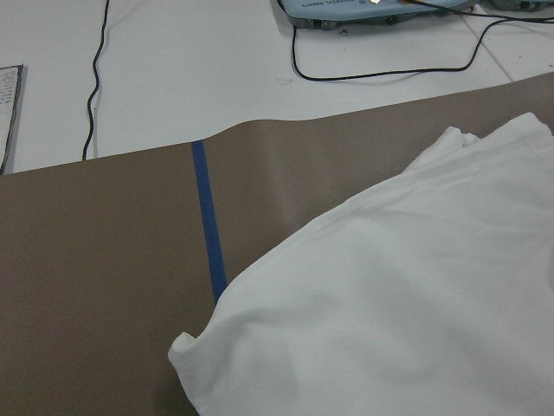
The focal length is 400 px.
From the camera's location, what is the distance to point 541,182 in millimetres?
314

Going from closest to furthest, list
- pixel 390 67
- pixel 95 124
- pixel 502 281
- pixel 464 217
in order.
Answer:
1. pixel 502 281
2. pixel 464 217
3. pixel 95 124
4. pixel 390 67

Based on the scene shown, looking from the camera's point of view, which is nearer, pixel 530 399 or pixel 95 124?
pixel 530 399

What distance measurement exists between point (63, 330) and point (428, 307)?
0.237 m

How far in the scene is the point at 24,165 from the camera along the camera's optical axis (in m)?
0.470

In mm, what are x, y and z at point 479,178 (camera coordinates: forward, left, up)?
(317, -160, 25)

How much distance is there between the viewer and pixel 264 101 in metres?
0.517

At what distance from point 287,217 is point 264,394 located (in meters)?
0.123

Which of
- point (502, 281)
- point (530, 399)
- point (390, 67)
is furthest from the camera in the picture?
point (390, 67)

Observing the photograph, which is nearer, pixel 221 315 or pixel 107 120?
pixel 221 315

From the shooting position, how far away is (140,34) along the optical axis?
1.967 ft

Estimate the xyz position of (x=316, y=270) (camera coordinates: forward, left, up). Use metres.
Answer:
(0.271, -0.026, -0.041)

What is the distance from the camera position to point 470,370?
0.241 metres

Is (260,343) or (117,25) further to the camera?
(117,25)

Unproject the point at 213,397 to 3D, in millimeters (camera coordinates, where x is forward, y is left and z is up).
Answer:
(229, 36, -106)

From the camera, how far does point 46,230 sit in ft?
0.986

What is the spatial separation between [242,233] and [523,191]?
21.7 centimetres

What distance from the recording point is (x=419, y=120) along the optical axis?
1.153 feet

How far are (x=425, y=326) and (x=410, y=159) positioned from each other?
13.8 cm

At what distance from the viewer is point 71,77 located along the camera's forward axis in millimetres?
551

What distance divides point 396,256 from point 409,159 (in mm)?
91

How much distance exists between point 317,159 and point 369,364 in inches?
6.39

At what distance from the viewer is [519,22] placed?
0.591m
